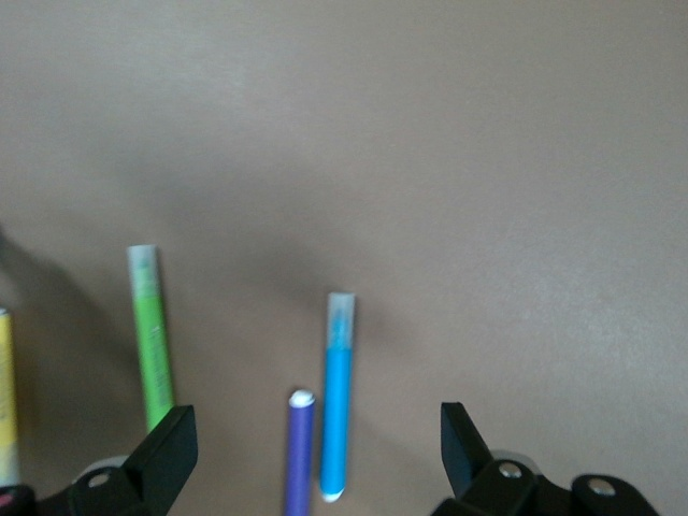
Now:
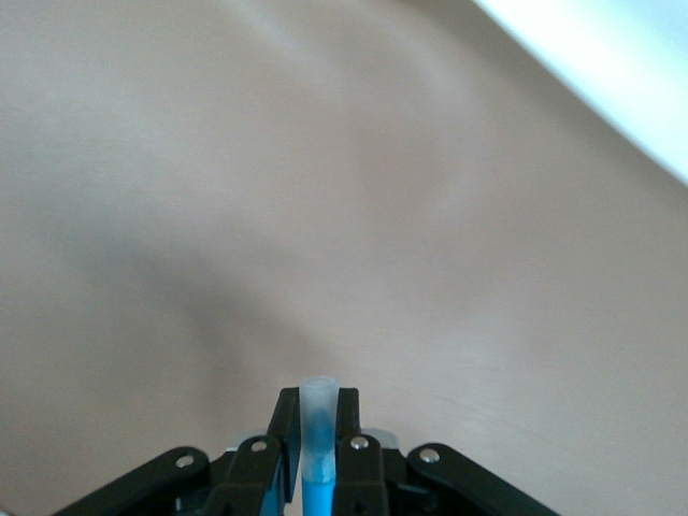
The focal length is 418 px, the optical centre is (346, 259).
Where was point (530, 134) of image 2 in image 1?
out of view
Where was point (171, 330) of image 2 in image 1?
[448, 207]
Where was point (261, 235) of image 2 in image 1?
[544, 92]
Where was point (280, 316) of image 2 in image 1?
[571, 185]
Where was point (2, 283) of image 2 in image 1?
[271, 168]
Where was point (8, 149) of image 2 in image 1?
[256, 25]
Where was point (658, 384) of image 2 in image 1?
out of view
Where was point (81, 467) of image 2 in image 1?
[370, 348]
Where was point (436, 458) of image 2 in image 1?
on the gripper
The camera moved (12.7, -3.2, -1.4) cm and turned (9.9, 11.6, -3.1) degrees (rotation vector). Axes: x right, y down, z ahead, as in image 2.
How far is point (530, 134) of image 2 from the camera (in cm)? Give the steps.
Same point in image 1: out of view, so can't triangulate
Estimated depth: about 31.7 cm
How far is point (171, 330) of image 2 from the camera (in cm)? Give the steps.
Same point in image 1: (448, 207)
Lens distortion: small
Corrected for the turn = (448, 207) rotated by (-9.9, -11.6, 3.1) degrees = (362, 283)
Shift in x = 362 - 171 = 191 px
Pixels from centre = 362 - 346 = 16 px
Depth = (focal length * move right - pixels from centre * move ahead) / shift = (418 * 12.7 - 16 * (-1.4)) / 191 = (5308.6 - (-22.4)) / 191 = 5331 / 191 = 27.9 cm
